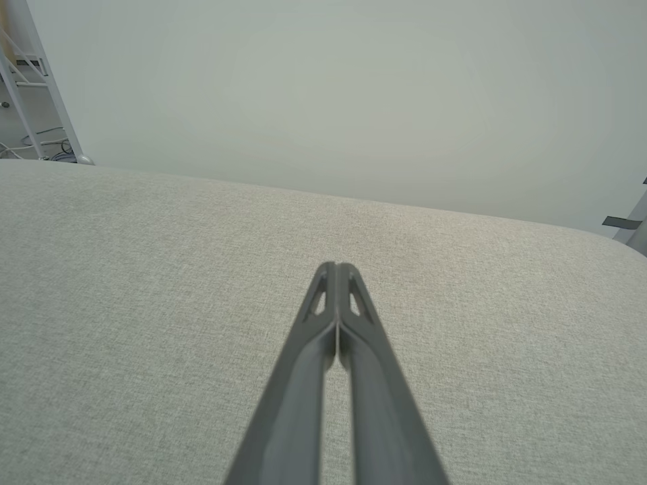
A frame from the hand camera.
Depth of the spot at pixel [63, 287] from the viewer?
Options: 28.2 centimeters | 12.9 centimeters

28.2 centimeters

Relative to the camera, is the spot at pixel [495, 214] farther off than the spot at pixel [197, 18]?
Options: No | Yes

Yes

What's the spatial distance between the spot at pixel [495, 214] and the spot at pixel [63, 287]?
Options: 148.3 centimeters | 67.4 centimeters

67.4 centimeters

Which of the two, the spot at pixel [579, 58] or the spot at pixel [141, 126], is further from the camera?
Options: the spot at pixel [579, 58] | the spot at pixel [141, 126]

the spot at pixel [141, 126]

the camera and the spot at pixel [571, 169] less than 30 centimeters apart?
Options: Yes | No

No

